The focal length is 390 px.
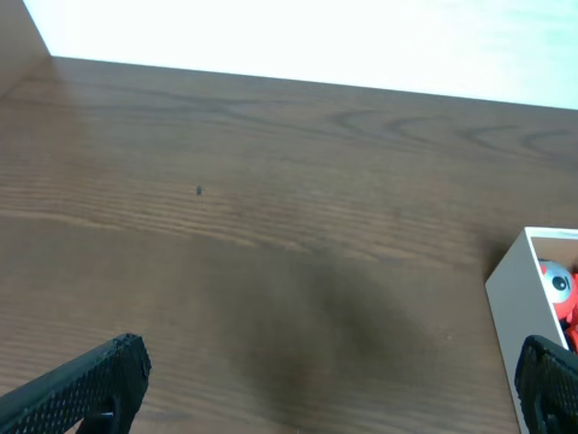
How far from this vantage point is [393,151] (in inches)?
21.26

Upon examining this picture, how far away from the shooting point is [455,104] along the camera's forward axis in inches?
23.87

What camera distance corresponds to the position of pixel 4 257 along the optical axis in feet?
1.47

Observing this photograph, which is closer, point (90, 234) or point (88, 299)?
point (88, 299)

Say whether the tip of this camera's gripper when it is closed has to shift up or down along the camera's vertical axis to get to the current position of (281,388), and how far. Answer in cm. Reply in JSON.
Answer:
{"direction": "down", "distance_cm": 11.8}

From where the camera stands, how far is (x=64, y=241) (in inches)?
18.01

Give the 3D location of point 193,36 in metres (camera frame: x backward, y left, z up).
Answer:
(-0.636, 0.150, 0.286)

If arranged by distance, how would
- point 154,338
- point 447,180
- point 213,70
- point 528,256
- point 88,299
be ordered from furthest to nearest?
1. point 213,70
2. point 447,180
3. point 88,299
4. point 154,338
5. point 528,256

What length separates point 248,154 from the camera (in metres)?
0.54

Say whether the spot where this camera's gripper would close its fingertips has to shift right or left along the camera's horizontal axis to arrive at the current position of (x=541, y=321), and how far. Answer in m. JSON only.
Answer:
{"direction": "right", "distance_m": 0.193}

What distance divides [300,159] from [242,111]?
13.8cm

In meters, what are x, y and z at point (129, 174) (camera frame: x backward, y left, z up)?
(-0.525, 0.204, 0.055)

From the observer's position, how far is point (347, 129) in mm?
571

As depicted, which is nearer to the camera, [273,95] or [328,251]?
[328,251]

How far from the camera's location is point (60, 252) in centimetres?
44.8

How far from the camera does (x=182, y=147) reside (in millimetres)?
556

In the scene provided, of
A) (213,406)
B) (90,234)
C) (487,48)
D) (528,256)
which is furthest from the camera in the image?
(487,48)

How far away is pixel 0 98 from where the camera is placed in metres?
0.64

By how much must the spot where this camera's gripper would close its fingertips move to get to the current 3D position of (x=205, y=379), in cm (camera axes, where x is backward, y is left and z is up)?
(-25.9, 8.2, -11.0)

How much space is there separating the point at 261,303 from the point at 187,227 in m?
0.14

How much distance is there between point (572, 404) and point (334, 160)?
47.5 centimetres

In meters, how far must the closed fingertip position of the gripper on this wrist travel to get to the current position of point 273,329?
0.30

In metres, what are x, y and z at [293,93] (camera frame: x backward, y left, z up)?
(-0.632, -0.008, 0.199)

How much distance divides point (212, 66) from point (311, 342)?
500 millimetres

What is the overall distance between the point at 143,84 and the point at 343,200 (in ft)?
1.30

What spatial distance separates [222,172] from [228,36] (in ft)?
0.81
